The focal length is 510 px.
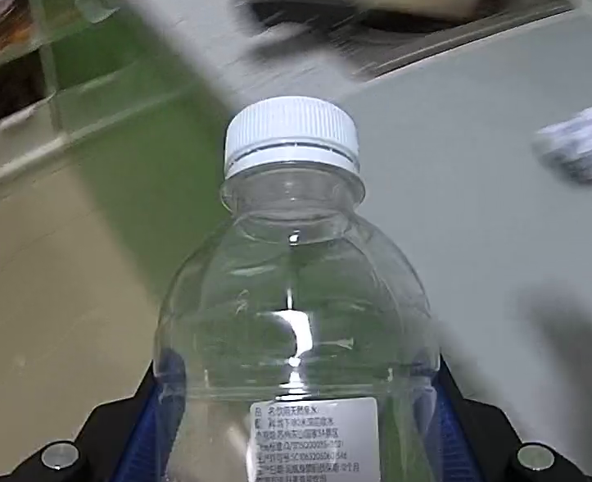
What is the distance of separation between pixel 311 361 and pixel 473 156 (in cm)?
28.8

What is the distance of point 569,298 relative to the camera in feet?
0.922

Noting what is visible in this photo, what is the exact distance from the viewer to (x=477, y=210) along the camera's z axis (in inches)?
12.07

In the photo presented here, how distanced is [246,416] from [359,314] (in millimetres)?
28

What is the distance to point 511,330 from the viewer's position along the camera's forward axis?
0.863ft

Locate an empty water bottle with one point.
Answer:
(295, 426)

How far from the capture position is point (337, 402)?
0.271 feet

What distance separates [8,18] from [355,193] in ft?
3.536

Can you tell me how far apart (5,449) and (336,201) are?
1.092 metres

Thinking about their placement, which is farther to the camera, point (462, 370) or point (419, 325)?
point (462, 370)

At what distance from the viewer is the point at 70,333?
104.6cm

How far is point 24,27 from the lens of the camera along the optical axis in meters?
0.898

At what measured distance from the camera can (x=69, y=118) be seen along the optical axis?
108.1cm

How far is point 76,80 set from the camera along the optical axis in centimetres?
80.8

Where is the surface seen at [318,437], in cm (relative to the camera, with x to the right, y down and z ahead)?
(0.4, 3.3, 8.0)

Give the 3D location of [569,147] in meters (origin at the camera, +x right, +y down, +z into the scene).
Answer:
(0.194, -0.065, 0.315)

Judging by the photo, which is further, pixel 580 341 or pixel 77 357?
pixel 77 357
